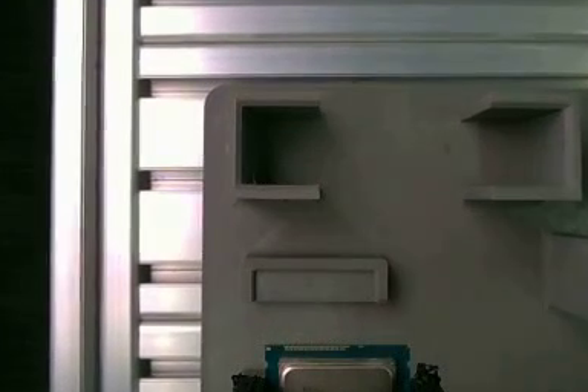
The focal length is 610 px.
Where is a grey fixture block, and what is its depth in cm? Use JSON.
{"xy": [529, 138], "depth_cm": 24.7}
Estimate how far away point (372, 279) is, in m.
0.242
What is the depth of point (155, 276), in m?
0.259
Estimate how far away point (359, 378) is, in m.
0.148
